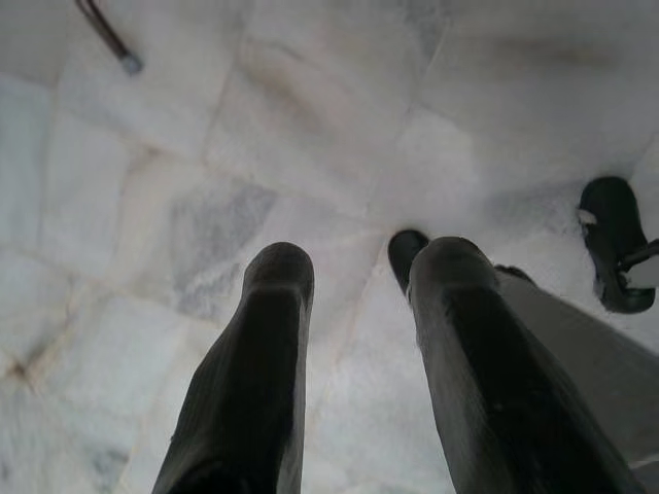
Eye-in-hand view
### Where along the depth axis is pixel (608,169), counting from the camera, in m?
0.547

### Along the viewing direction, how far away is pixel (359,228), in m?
0.601

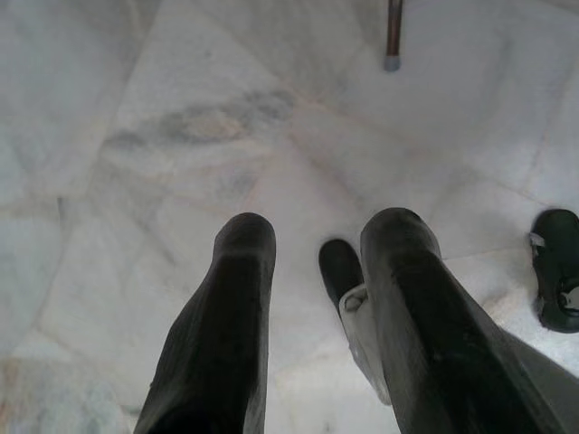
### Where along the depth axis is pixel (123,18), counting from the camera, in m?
0.681

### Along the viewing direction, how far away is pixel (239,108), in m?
0.639

